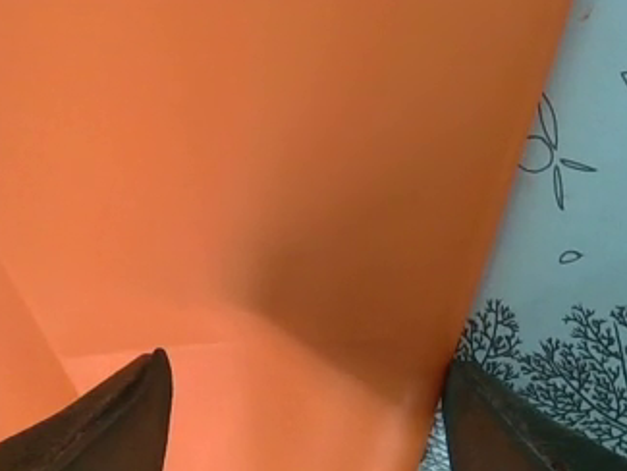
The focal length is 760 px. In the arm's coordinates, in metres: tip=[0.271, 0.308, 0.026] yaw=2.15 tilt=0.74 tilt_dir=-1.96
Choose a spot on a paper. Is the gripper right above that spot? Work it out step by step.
Paper: at (178, 72)
Where the gripper would land: (334, 355)
Gap right in the image ≈ -0.036 m
Gap up in the image ≈ 0.058 m
Image right, in the arm's axes = (cos(yaw), sin(yaw)) = (cos(2.15), sin(2.15)) = (-0.547, 0.837)
Image up, in the arm's axes = (-sin(yaw), cos(yaw)) = (-0.837, -0.547)
Move = gap right × image right + gap up × image up = -0.036 × (-0.547, 0.837) + 0.058 × (-0.837, -0.547) = (-0.029, -0.062) m
Goal = tip + move = (0.271, 0.308) + (-0.029, -0.062) = (0.242, 0.246) m
Length of the move = √((-0.029)² + (-0.062)²) = 0.068 m
Lined up (within 0.02 m)? 0.068 ≥ 0.02, so no
